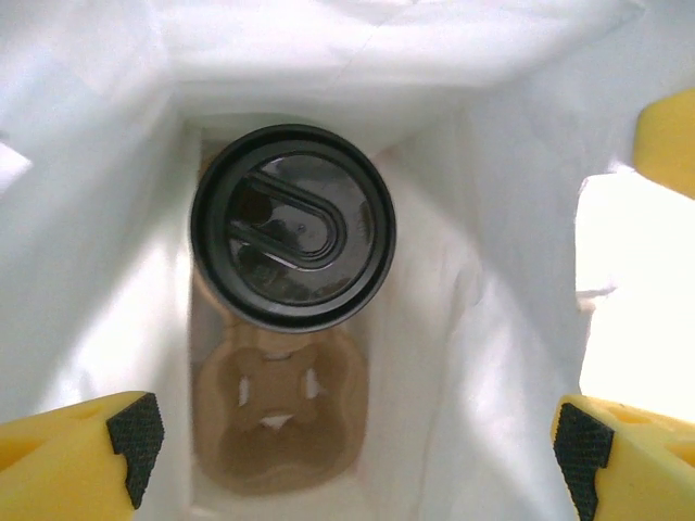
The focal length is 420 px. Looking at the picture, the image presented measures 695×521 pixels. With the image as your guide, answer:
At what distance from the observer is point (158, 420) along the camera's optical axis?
3.71 inches

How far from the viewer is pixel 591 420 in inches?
3.08

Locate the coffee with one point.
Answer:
[293, 226]

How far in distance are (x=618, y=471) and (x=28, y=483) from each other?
9.2cm

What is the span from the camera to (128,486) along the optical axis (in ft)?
0.272

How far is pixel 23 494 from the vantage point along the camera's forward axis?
58mm

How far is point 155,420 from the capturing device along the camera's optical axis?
93 mm

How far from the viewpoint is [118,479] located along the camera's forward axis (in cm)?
8.0

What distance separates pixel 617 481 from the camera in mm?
72

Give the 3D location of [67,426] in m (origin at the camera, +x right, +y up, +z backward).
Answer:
(-0.049, -0.029, -0.073)

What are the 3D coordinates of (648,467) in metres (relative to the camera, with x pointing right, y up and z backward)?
(0.046, -0.032, -0.064)

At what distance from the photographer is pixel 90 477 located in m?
0.072

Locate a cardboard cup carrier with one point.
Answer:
(280, 418)
